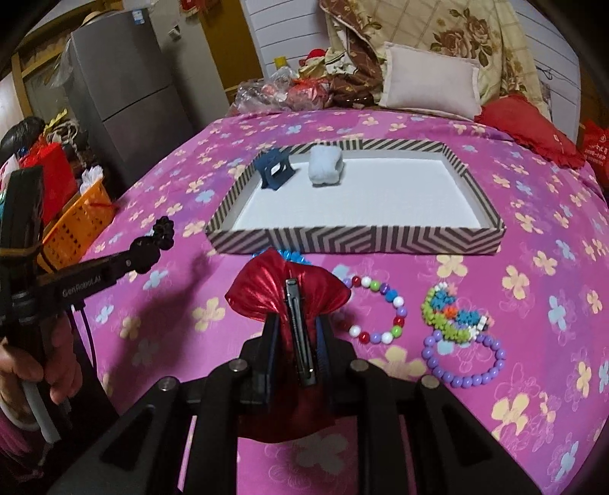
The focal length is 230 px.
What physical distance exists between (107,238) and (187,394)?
1.814ft

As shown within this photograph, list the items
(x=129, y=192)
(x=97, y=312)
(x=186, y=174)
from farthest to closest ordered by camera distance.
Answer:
(x=129, y=192)
(x=186, y=174)
(x=97, y=312)

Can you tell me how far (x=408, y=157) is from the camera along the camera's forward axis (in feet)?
1.090

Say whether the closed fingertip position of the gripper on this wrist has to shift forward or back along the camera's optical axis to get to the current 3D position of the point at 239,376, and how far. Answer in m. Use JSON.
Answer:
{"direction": "back", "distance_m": 0.057}

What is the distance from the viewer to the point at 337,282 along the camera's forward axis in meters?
0.135

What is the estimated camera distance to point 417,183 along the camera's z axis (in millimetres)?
284

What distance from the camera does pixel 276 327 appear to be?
103 millimetres

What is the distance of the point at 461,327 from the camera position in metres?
0.145

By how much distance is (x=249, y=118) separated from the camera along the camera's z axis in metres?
0.763

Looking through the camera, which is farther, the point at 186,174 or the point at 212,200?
the point at 186,174

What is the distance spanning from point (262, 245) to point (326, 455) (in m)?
0.205

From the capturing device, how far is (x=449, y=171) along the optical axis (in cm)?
28.6

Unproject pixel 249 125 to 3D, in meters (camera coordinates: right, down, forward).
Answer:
(-0.152, -0.466, 0.695)

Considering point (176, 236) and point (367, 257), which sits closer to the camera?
point (367, 257)

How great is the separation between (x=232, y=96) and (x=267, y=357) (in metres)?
1.613

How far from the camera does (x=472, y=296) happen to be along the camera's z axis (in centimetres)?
16.6

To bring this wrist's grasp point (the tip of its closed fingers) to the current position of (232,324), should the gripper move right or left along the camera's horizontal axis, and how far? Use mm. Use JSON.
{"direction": "left", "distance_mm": 59}

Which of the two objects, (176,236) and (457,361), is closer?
(457,361)

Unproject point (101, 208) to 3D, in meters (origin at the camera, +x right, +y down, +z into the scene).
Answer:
(-0.503, -0.136, 0.441)

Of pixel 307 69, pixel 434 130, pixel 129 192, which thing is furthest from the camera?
pixel 307 69

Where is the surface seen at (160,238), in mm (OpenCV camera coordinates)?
(-132, -22, 204)

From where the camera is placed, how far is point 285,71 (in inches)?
31.62

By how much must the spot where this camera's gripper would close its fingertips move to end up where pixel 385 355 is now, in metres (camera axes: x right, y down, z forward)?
(0.069, 0.036, 0.029)

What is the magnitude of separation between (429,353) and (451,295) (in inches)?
2.24

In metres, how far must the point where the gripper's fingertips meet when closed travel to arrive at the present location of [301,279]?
0.026

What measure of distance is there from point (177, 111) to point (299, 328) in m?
1.579

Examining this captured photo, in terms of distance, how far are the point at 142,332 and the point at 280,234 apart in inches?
7.80
